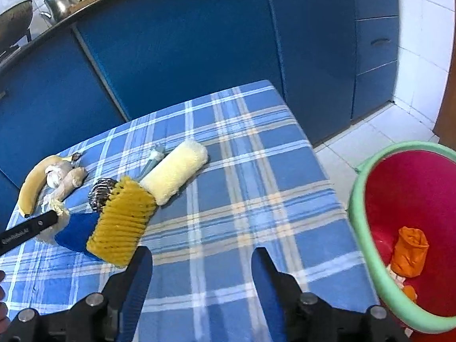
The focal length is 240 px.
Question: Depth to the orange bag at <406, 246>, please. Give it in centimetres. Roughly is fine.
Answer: roughly 31cm

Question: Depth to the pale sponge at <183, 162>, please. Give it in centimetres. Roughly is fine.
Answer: roughly 28cm

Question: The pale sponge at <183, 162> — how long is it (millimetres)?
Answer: roughly 83mm

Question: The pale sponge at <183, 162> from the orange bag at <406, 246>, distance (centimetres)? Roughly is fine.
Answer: roughly 41cm

